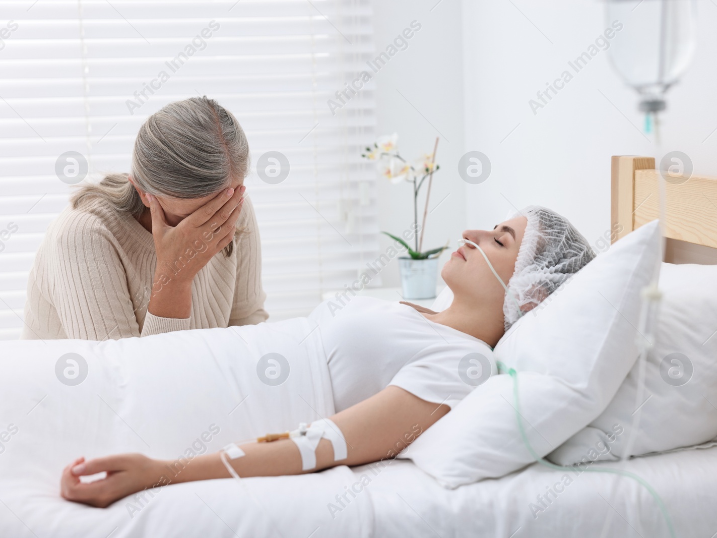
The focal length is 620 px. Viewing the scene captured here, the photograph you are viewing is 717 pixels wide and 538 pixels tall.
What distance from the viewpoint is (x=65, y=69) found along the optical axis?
7.78ft

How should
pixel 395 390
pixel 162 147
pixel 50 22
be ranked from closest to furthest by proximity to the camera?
pixel 395 390 → pixel 162 147 → pixel 50 22

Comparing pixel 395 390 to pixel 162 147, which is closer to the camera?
pixel 395 390

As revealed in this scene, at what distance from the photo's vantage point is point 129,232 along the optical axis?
1517 mm

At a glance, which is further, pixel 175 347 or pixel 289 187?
pixel 289 187

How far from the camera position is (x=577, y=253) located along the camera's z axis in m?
1.27

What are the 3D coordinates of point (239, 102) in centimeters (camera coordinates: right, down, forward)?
(-47, -66, 246)

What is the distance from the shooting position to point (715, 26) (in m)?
1.15

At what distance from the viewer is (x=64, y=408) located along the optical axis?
3.41 ft

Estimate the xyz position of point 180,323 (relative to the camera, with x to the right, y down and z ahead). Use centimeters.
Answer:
(-42, 13, 146)

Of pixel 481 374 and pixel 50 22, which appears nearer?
pixel 481 374

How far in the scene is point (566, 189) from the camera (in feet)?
5.81

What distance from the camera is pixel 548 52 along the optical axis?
1.81m

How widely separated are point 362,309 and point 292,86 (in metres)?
1.52

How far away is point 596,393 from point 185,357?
27.8 inches

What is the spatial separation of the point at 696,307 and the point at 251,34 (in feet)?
6.50

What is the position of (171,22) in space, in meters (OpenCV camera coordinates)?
(-0.72, -0.94, 2.39)

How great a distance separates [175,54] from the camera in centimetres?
240

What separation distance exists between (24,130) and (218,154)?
1.42m

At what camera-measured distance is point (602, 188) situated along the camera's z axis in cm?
159

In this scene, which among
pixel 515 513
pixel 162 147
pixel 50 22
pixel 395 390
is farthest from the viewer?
pixel 50 22

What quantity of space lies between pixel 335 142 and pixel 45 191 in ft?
3.72

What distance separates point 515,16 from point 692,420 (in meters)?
1.51
